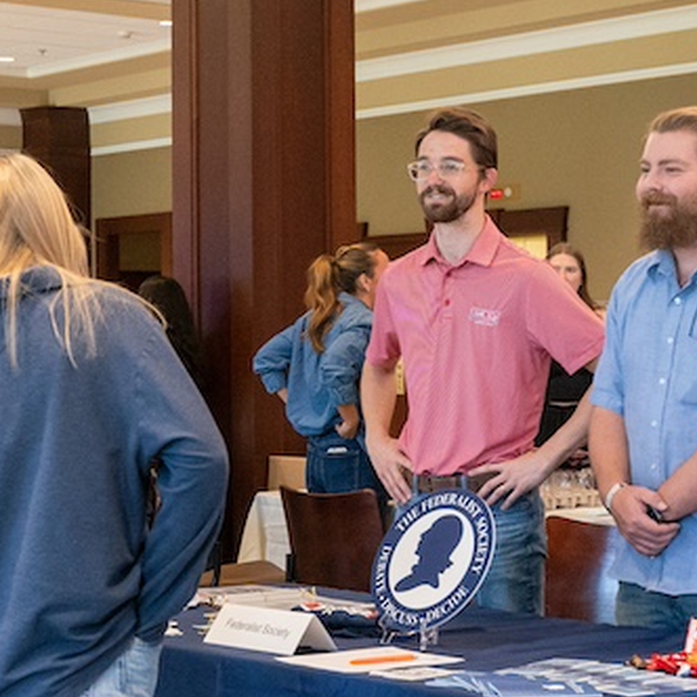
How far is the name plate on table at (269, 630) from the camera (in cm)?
360.2
